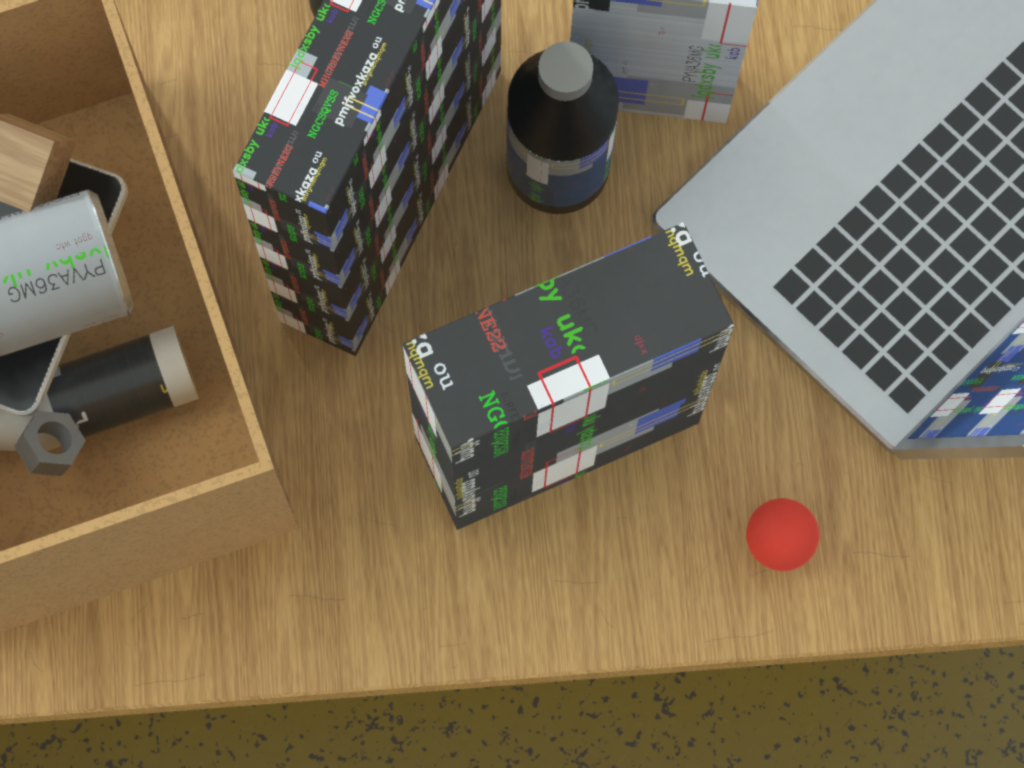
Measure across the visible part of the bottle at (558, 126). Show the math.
Actual size ≈ 6.2 cm
Opposite edges: (507, 126), (615, 128)
Size in pixels = √((615 - 507)² + (128 - 126)²) = 108 px
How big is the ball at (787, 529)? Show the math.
Actual size ≈ 4.2 cm
Opposite edges: (757, 560), (808, 509)
Size in pixels = √((808 - 757)² + (560 - 509)²) = 72 px
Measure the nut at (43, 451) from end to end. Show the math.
Actual size ≈ 4.0 cm
Opposite edges: (31, 473), (67, 414)
Size in pixels = √((67 - 31)² + (473 - 414)²) = 69 px
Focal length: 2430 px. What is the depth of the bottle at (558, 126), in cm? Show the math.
Depth = focal length · actual size / size in pixels = 2430 · 6.2 / 108 = 139.5 cm
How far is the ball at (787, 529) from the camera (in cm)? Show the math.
Depth = focal length · actual size / size in pixels = 2430 · 4.2 / 72 = 141.8 cm
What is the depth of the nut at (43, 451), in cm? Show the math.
Depth = focal length · actual size / size in pixels = 2430 · 4.0 / 69 = 140.9 cm
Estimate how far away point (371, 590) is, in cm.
143.3
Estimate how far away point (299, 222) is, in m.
1.236
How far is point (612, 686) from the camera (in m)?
2.188
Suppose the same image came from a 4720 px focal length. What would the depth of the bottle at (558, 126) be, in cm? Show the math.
Depth = focal length · actual size / size in pixels = 4720 · 6.2 / 108 = 271.0 cm
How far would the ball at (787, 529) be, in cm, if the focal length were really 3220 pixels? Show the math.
Depth = focal length · actual size / size in pixels = 3220 · 4.2 / 72 = 187.8 cm
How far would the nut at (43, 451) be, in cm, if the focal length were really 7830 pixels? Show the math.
Depth = focal length · actual size / size in pixels = 7830 · 4.0 / 69 = 453.9 cm
